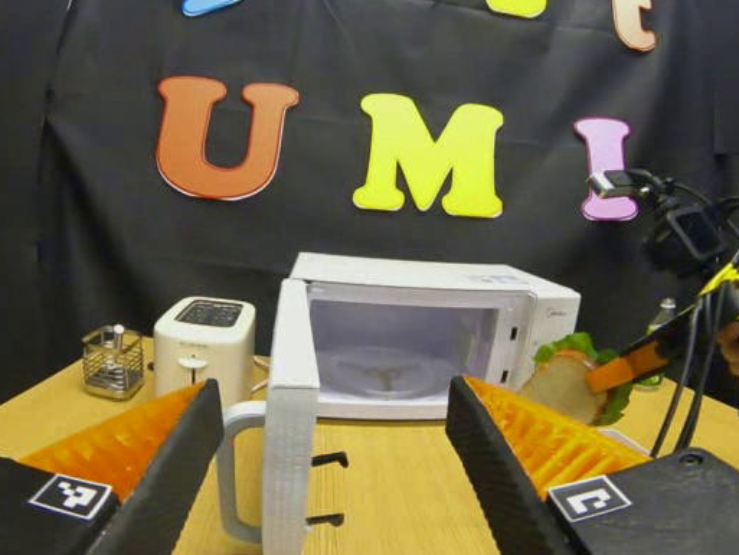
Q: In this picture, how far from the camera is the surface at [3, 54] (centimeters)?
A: 56.6 centimeters
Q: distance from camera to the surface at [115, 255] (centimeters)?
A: 85.7 centimeters
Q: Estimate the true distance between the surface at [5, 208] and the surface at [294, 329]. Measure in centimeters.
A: 75.9 centimeters
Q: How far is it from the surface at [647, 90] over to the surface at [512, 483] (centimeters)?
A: 125.7 centimeters
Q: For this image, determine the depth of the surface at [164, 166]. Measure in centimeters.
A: 84.6 centimeters
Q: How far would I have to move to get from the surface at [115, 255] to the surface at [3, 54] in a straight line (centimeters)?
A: 52.9 centimeters
